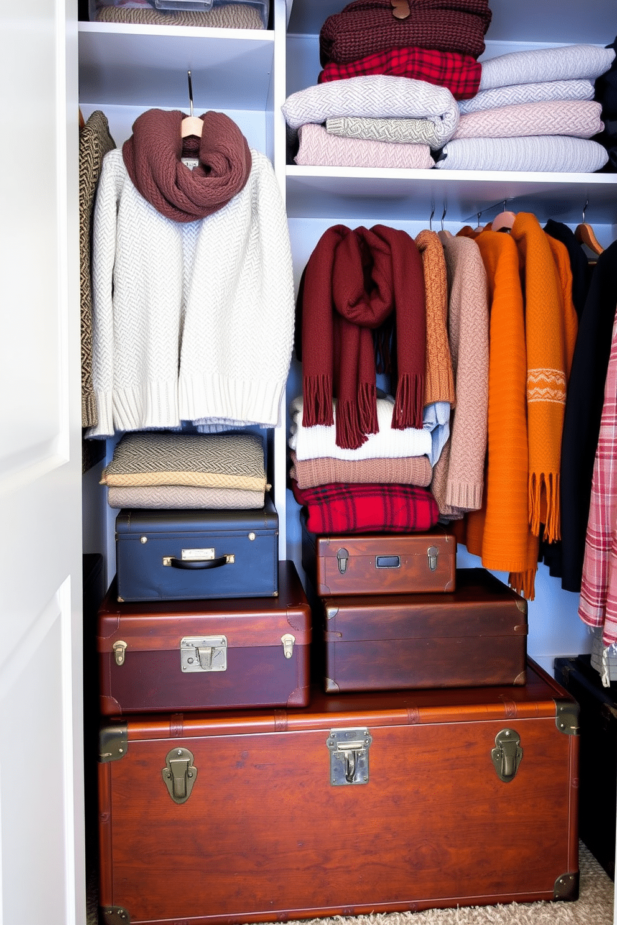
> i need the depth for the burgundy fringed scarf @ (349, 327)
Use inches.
The burgundy fringed scarf @ (349, 327) sits 90.8 in from the camera.
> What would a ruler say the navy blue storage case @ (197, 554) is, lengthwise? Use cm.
The real-world length of the navy blue storage case @ (197, 554) comes to approximately 32.7 cm.
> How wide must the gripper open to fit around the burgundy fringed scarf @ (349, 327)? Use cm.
The span of the burgundy fringed scarf @ (349, 327) from edge to edge is 25.7 cm.
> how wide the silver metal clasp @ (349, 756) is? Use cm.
The true width of the silver metal clasp @ (349, 756) is 7.3 cm.
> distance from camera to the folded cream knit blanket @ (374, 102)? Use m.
The camera sees the folded cream knit blanket @ (374, 102) at a depth of 2.284 m.
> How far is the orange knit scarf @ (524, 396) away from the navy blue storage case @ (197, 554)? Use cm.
The distance separating the orange knit scarf @ (524, 396) and the navy blue storage case @ (197, 554) is roughly 75.0 cm.
